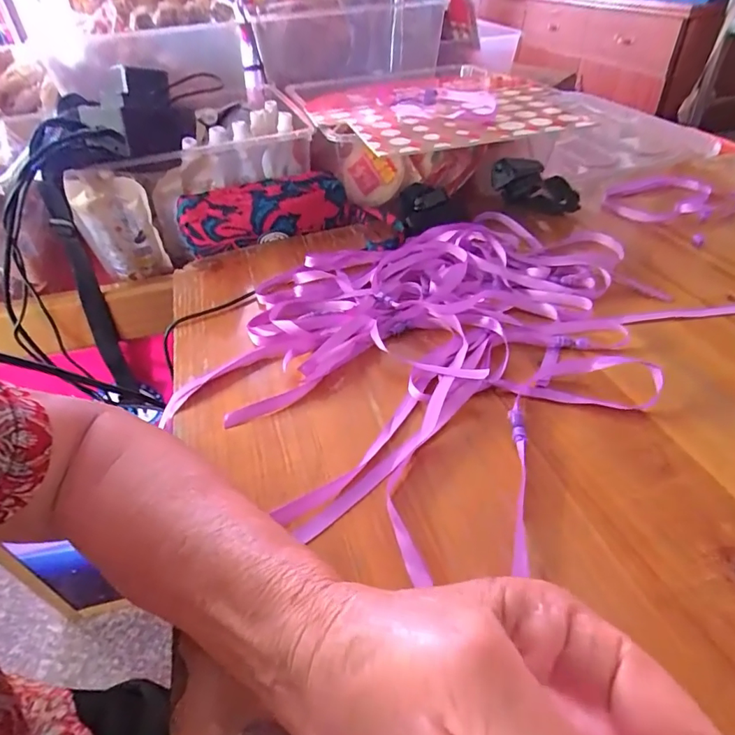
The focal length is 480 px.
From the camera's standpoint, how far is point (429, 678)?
0.365 feet

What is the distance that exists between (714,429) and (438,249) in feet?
0.846

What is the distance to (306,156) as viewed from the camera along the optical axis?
0.567 metres

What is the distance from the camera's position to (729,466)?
27.9cm

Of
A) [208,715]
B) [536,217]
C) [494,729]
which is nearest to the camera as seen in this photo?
[494,729]

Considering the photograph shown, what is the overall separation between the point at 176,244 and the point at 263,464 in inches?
15.46

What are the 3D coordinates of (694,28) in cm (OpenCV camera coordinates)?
(114.7, -118.8, 166.6)

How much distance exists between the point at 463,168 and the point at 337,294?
27.6 cm

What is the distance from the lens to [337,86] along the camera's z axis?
0.709 meters

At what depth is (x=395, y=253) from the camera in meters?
0.448

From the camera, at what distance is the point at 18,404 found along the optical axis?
238mm

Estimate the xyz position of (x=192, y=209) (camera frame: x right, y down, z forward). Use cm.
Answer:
(-18.2, -16.5, 49.5)

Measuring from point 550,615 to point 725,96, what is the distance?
2.435 meters

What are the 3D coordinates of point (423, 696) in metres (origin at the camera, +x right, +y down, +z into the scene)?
(0.013, 0.077, 0.111)

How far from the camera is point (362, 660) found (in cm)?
12.5

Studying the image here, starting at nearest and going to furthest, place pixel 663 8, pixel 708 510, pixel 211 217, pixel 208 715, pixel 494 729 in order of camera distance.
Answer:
pixel 494 729
pixel 208 715
pixel 708 510
pixel 211 217
pixel 663 8

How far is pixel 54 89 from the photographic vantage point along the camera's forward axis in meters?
0.691

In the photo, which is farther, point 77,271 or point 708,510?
point 77,271

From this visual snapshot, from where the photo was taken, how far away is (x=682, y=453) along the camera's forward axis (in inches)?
11.37

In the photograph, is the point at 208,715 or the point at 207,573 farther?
the point at 208,715

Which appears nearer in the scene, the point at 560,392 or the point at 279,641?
the point at 279,641

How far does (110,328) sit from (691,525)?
57.0cm
